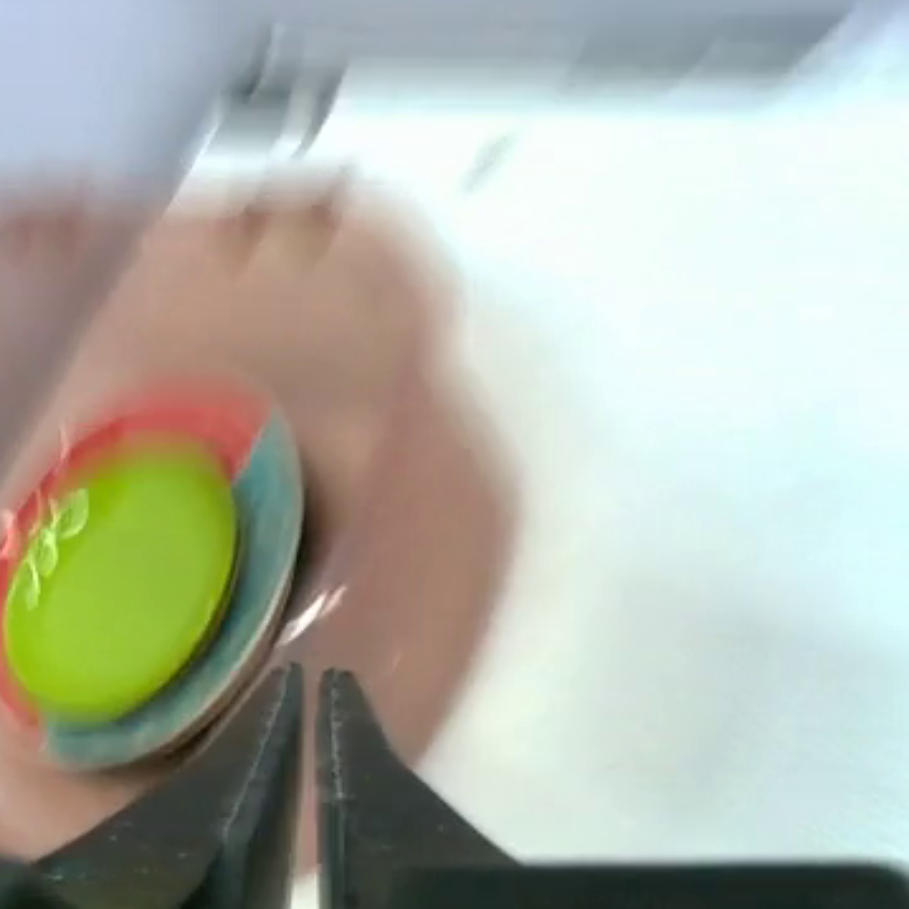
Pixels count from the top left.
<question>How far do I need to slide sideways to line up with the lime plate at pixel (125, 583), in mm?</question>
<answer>Looks like 110 mm left.</answer>
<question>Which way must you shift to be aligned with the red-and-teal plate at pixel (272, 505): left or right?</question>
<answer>Left.</answer>
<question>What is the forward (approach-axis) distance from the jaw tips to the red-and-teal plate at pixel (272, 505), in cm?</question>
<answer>Something like 25.7 cm.</answer>
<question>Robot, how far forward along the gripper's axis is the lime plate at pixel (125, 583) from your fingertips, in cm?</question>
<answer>Around 23.6 cm to go.</answer>
